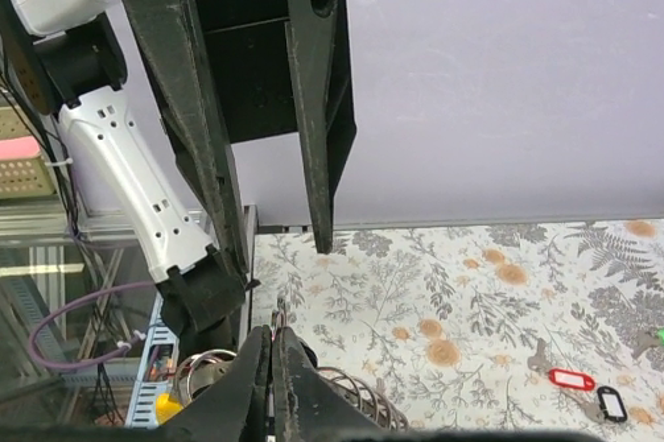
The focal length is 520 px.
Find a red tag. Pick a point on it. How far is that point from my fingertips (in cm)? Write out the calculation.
Where the fingertips would meet: pixel (274, 337), depth ~ 14.9 cm
Red tag: pixel (569, 379), depth ~ 57.8 cm
Ahead = object depth - fingertip depth = 57.8 - 14.9 = 42.9 cm
Right of the fingertips ~ 33.1 cm
Down from the fingertips ~ 10.2 cm
Straight-line distance = sqrt(ahead**2 + right**2 + down**2) = sqrt(42.9**2 + 33.1**2 + 10.2**2) = 55.1 cm
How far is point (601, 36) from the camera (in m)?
0.671
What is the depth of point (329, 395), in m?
0.093
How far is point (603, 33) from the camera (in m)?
0.669
